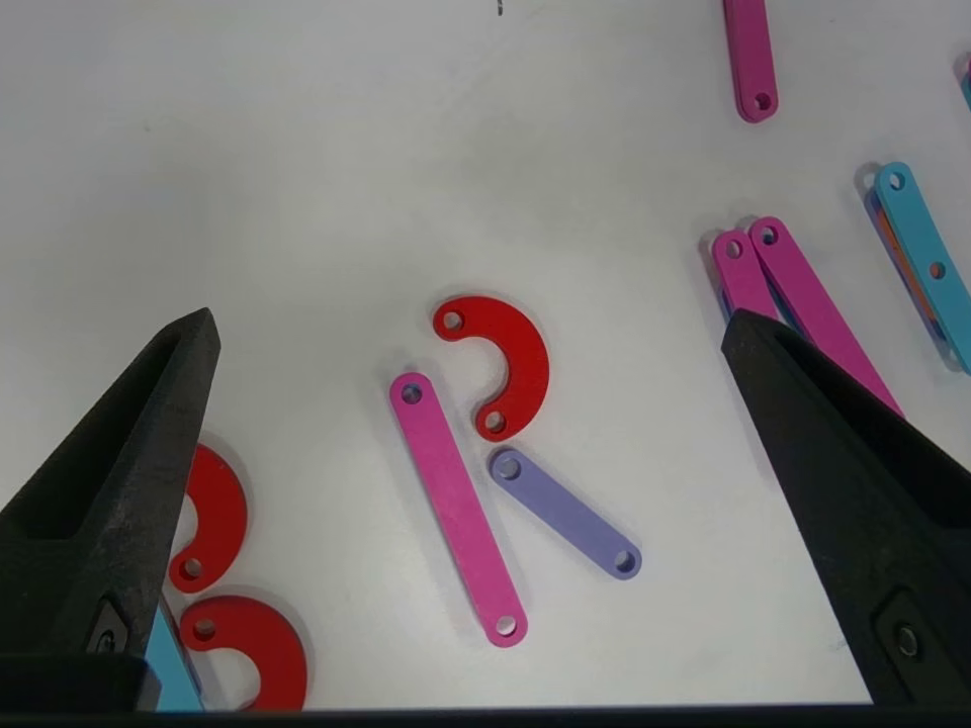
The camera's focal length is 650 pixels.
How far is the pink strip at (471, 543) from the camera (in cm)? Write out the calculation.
Physical size ≈ 13.1 cm
Opposite edges: (403, 375), (513, 644)
Apparent size = √((513 − 403)² + (644 − 375)²) = 291 px
Distance = focal length × physical size ÷ apparent size = 650 × 13.1 ÷ 291 = 29.3 cm
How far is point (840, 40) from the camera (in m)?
0.339
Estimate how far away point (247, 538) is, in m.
0.292
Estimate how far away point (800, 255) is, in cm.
31.9
